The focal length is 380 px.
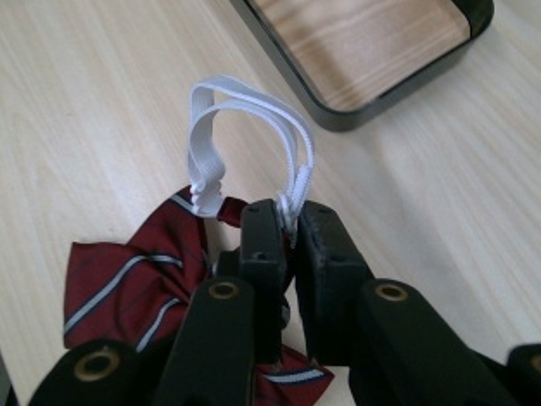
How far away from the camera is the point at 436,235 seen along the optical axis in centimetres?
20.3

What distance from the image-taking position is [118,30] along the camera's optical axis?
0.240m

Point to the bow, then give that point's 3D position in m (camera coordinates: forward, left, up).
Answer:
(133, 275), at (0.199, 0.074, -0.039)

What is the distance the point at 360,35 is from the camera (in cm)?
21.3

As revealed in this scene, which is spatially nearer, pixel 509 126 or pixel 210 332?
pixel 210 332

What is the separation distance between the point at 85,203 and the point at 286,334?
0.142 metres

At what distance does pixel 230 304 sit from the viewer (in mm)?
67

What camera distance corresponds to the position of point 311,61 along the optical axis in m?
0.214

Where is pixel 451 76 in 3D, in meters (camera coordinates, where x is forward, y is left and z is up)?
(0.215, -0.101, 0.071)

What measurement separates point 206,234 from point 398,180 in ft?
0.362

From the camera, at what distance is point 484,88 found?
21.3 centimetres

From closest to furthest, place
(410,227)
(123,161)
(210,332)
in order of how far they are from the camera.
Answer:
(210,332)
(410,227)
(123,161)

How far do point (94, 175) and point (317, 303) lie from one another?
19.3 centimetres

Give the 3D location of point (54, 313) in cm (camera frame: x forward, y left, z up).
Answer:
(21.4, 12.8, -6.6)

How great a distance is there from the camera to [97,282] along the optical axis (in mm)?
202

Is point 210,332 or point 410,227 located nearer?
point 210,332

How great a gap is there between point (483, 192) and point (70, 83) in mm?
256

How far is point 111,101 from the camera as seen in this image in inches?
9.14
